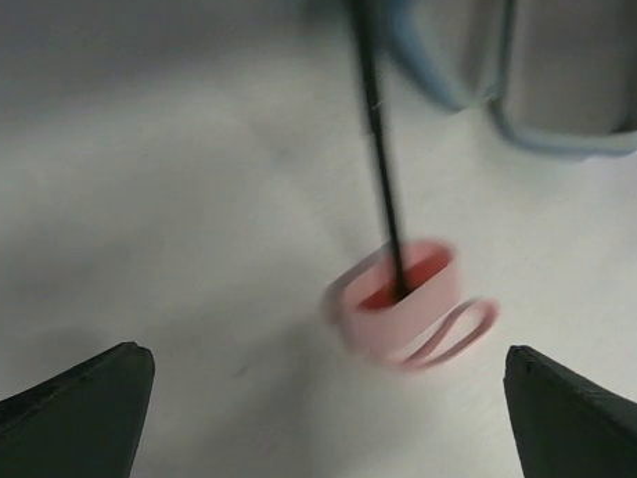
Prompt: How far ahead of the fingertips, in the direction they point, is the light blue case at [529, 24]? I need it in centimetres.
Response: 27.0

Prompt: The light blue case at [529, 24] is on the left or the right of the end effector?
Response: right

